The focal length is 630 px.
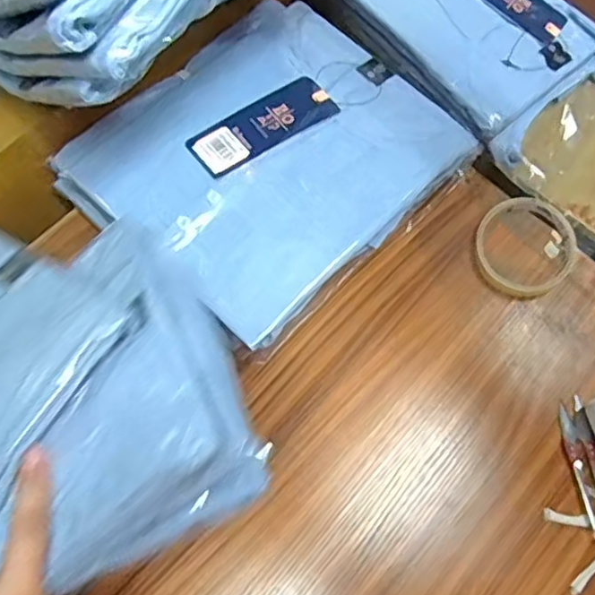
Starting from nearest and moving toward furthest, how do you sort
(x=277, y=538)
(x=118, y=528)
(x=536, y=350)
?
(x=118, y=528) → (x=277, y=538) → (x=536, y=350)

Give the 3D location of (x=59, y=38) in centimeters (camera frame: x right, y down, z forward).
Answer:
(-11.5, -12.5, 31.5)

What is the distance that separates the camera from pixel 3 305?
40.2 centimetres

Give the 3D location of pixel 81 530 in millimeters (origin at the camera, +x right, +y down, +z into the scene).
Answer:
(-105, 114, 313)

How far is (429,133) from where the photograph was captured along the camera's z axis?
493mm

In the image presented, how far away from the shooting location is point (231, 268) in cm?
45.6

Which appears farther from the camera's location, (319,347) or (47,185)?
(47,185)

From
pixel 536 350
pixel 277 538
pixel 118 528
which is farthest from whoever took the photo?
pixel 536 350

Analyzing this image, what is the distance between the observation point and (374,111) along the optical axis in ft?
1.68

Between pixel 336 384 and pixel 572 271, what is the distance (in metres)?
0.22

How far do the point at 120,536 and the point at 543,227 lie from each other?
1.344ft

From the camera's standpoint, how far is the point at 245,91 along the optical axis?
1.704ft

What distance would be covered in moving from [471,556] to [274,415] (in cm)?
17.5

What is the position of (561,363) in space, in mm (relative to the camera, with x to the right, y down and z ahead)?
(210, 52, 489)

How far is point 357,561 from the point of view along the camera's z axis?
1.447 feet

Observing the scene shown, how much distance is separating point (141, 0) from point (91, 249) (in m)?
0.17

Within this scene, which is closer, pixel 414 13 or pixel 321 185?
pixel 321 185

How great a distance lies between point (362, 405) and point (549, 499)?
15.2cm

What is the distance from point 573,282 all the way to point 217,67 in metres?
0.35

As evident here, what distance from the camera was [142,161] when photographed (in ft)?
1.63

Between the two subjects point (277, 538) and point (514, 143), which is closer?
point (277, 538)

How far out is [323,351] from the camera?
48.5 centimetres

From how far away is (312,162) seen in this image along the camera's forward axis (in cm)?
48.6
